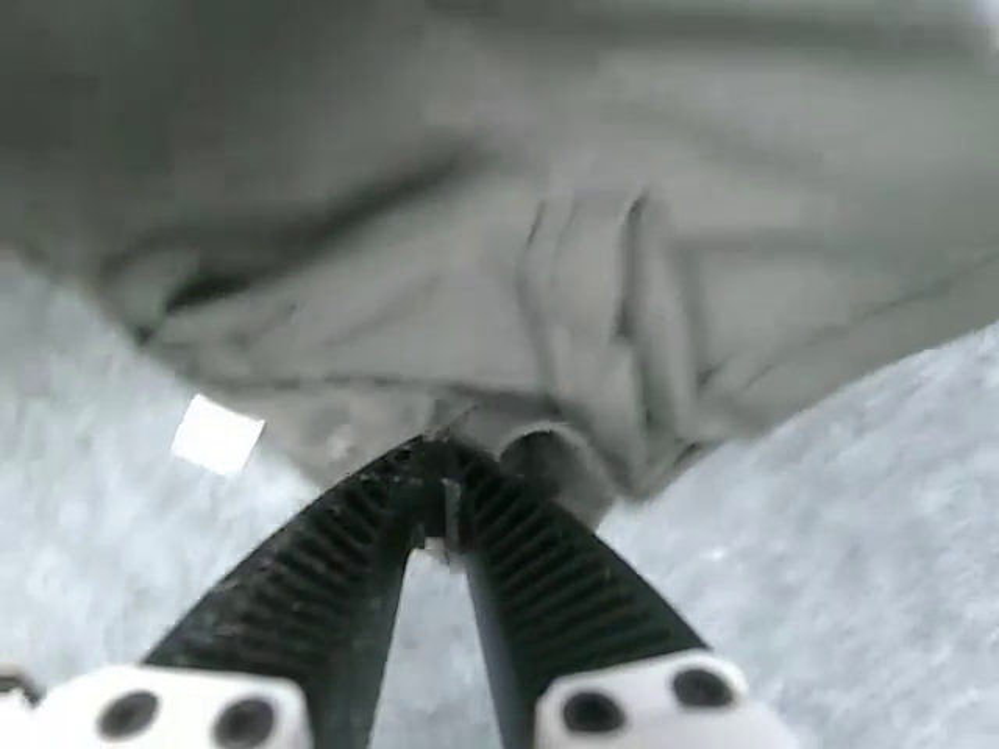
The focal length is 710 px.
> Let's figure out how wide the small white tag is.
The physical width of the small white tag comes out to 1.8 cm.
> Measure how far the small white tag @ column 216, row 436 and the shirt @ column 515, row 298 are from each other.
distance from the small white tag to the shirt is roughly 8.4 cm
> What's the range from the camera to the small white tag?
The depth of the small white tag is 17.8 cm.
